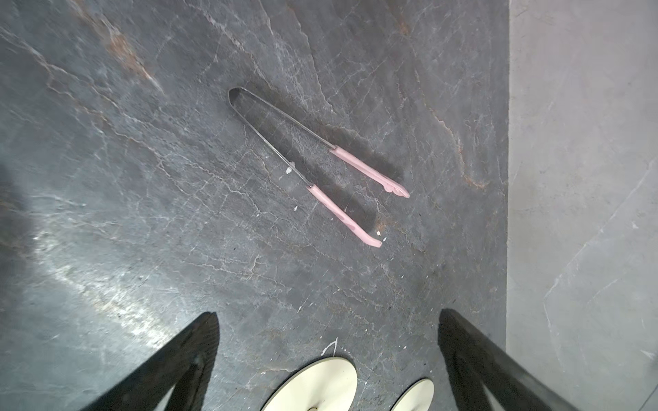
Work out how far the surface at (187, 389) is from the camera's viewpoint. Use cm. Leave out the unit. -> 8.0
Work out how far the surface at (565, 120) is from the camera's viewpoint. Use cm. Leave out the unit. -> 32.2
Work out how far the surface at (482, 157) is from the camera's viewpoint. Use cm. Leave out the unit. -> 33.0
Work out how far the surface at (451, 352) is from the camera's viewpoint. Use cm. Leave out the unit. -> 8.6
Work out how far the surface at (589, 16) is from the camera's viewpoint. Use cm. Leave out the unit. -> 25.9
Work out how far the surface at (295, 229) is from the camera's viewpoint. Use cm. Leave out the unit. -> 20.3
